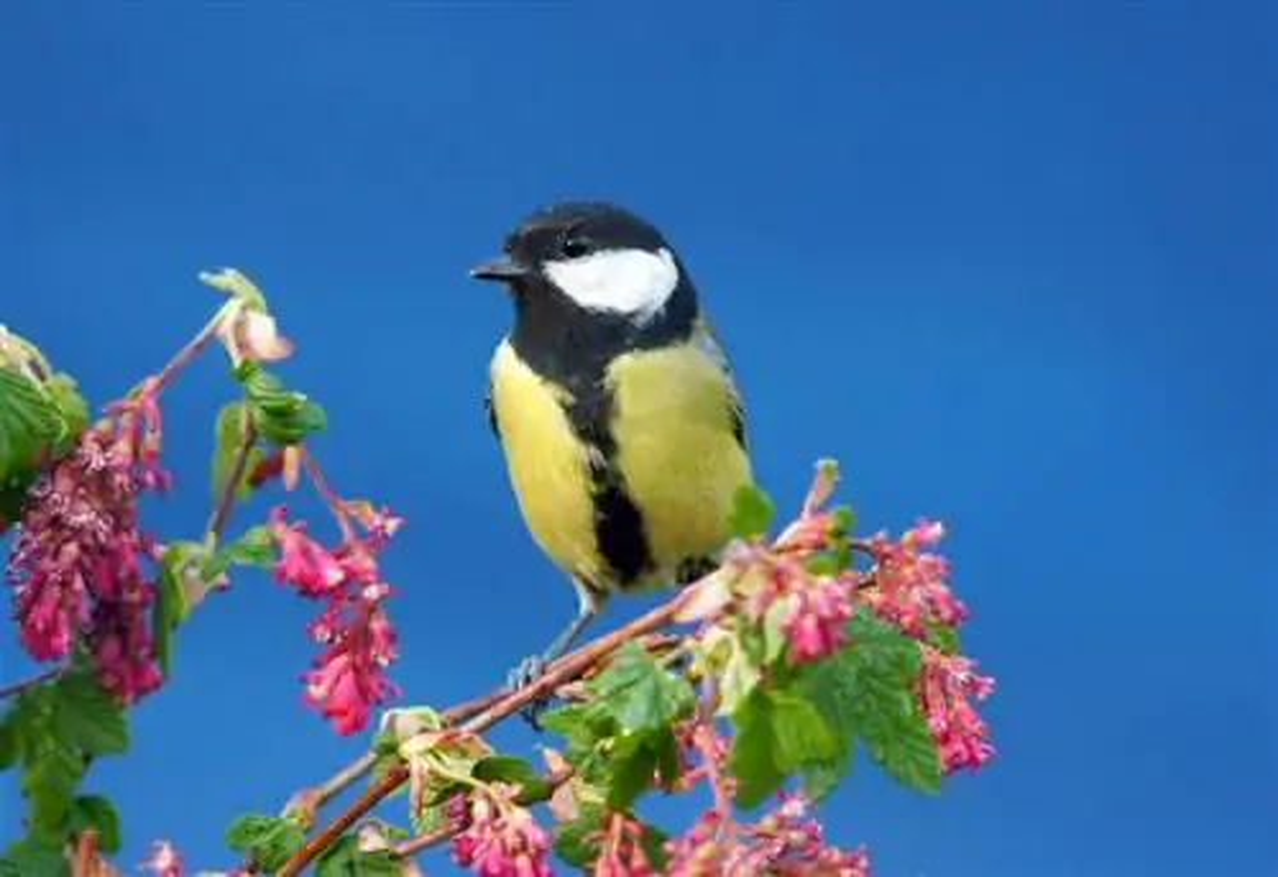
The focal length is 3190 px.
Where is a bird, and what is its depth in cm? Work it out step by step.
Pixel: (609, 410)
Edges: (532, 722), (584, 200)
Span in the image = sqrt((584 - 532)^2 + (722 - 200)^2) = 525 px
Physical span ≈ 11.3 cm
Distance from the camera = focal length * physical span / span in the image = 3190 * 11.3 / 525 = 68.7 cm
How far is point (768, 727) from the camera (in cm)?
43.4
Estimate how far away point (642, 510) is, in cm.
68.4
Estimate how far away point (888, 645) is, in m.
0.446
